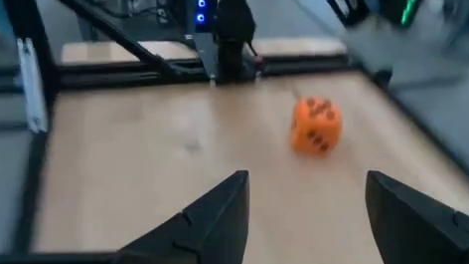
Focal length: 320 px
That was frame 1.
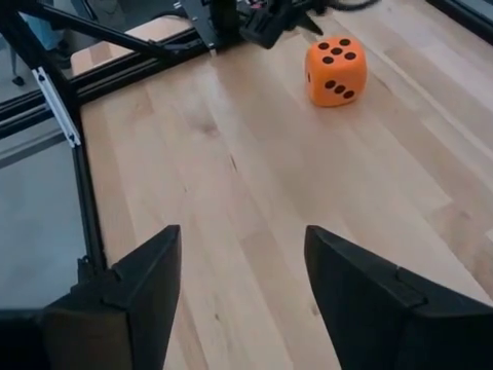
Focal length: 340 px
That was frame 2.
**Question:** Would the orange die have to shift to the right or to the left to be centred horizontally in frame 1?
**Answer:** left

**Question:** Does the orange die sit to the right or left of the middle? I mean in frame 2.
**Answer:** right

